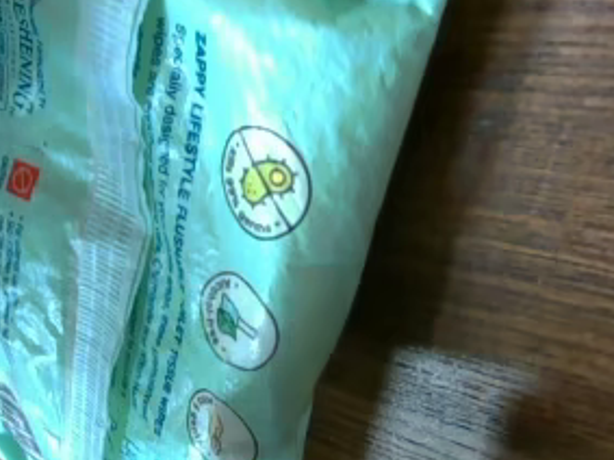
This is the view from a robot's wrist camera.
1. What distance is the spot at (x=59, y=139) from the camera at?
9.8 cm
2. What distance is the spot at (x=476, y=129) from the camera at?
8.5 cm
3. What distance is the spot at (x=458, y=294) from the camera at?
9.4 cm
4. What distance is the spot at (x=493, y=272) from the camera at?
9.0 cm
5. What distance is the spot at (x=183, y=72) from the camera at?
7.9 cm
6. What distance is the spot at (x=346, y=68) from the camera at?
7.1 cm
